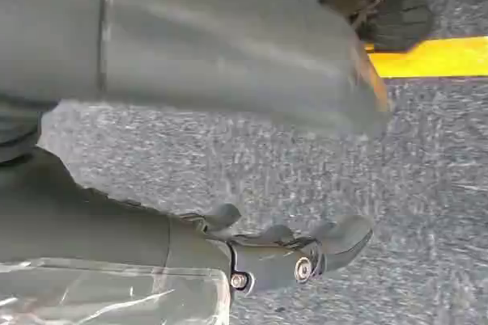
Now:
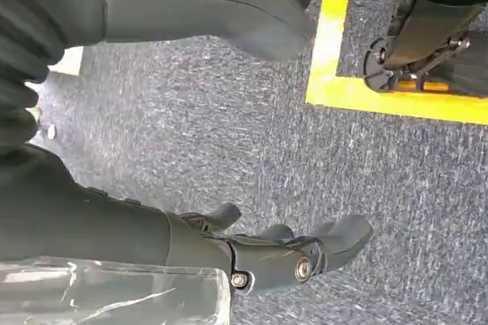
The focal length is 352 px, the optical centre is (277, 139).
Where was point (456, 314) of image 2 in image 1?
[404, 249]
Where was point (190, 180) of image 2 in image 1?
[140, 173]
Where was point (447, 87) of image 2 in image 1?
[373, 47]
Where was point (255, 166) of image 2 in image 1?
[204, 148]
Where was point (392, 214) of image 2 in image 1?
[338, 171]
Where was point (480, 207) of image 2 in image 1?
[412, 151]
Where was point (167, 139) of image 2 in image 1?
[110, 135]
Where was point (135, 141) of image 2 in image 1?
[75, 143]
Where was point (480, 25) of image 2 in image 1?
out of view
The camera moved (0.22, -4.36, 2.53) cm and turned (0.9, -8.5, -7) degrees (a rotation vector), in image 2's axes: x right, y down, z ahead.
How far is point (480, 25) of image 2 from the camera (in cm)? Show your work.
Same point in image 1: out of view, so can't triangulate
Depth by eye ≈ 55.7 cm
